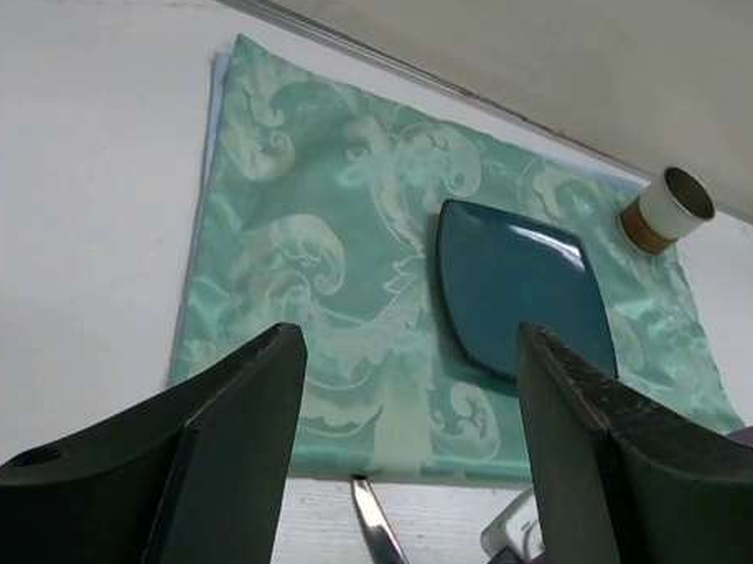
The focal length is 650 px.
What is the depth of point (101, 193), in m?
0.460
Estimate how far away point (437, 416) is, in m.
0.490
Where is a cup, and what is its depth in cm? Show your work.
Location: (674, 205)
Endpoints: (625, 235), (702, 185)
Apparent span = sqrt((702 - 625)^2 + (235 - 185)^2) = 92 px
Physical span ≈ 10.5 cm
Depth = focal length * physical span / apparent span = 650 * 10.5 / 92 = 74.2 cm
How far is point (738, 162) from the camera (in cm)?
89.3
